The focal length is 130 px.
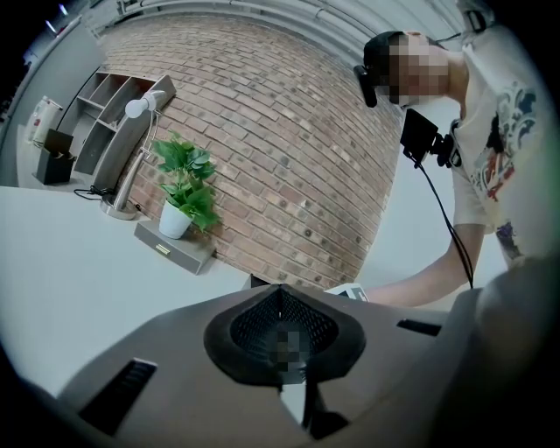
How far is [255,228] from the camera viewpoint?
560 millimetres

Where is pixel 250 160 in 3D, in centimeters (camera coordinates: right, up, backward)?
(-11.9, 26.2, -53.7)

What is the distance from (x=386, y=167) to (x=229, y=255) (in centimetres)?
110.6

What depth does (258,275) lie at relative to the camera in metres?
0.574

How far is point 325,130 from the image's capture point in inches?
23.96

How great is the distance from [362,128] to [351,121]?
0.322ft

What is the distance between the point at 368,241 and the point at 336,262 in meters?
0.266

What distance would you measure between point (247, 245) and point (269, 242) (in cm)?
10.0

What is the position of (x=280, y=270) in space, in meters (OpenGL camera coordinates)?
(0.010, -0.233, -0.597)

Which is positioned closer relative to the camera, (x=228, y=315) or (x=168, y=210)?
(x=228, y=315)

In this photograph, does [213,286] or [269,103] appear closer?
[213,286]

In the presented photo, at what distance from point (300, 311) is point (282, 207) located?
520 millimetres

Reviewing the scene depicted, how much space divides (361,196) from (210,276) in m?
0.826

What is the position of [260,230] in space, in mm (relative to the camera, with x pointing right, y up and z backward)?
(-78, -41, -565)

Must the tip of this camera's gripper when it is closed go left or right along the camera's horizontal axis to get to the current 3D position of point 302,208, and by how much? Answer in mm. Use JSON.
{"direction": "right", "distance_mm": 103}

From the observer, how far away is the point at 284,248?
59.5 cm

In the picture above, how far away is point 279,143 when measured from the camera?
560 mm

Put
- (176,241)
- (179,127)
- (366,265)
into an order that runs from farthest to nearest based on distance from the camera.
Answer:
(366,265) > (179,127) > (176,241)

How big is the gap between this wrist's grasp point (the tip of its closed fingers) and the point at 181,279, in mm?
329

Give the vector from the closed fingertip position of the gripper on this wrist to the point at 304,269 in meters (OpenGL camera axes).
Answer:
(0.119, -0.183, -0.514)

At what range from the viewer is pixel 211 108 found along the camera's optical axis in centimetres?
47.4

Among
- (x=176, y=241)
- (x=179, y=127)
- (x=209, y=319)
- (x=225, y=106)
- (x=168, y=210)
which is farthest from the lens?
(x=225, y=106)

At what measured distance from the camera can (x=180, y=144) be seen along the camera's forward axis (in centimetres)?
31.4

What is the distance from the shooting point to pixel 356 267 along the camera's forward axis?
27.81 inches

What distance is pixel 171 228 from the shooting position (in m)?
0.336

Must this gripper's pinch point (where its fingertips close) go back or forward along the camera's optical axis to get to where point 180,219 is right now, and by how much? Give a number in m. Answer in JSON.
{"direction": "forward", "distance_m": 0.230}

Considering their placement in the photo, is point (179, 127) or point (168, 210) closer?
point (168, 210)
